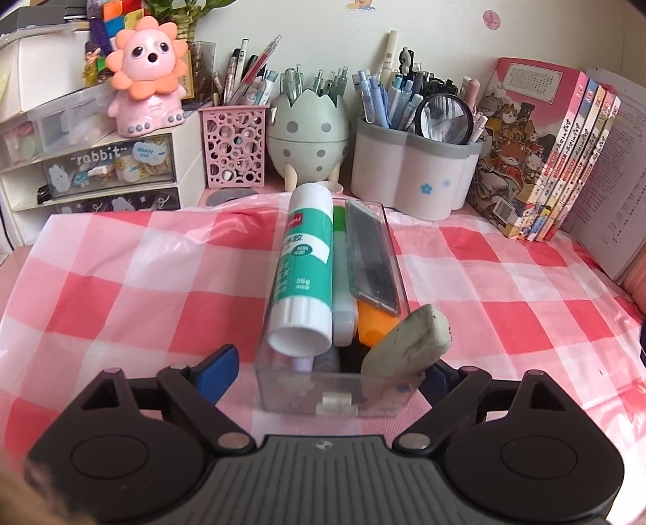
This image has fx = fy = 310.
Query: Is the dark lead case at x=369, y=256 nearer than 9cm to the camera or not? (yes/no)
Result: No.
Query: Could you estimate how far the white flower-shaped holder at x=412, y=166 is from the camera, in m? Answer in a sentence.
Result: The white flower-shaped holder at x=412, y=166 is at a depth of 0.280m.
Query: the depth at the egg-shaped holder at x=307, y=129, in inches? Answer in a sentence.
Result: The z-distance from the camera to the egg-shaped holder at x=307, y=129 is 11.2in.
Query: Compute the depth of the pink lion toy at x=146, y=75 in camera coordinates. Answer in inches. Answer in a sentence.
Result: The pink lion toy at x=146, y=75 lies at roughly 7.0in from the camera.
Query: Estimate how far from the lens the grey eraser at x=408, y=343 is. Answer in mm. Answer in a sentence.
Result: The range from the camera to the grey eraser at x=408, y=343 is 118mm.
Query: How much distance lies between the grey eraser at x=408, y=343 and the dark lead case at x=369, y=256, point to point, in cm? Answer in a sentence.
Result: The straight-line distance between the grey eraser at x=408, y=343 and the dark lead case at x=369, y=256 is 7.4cm.
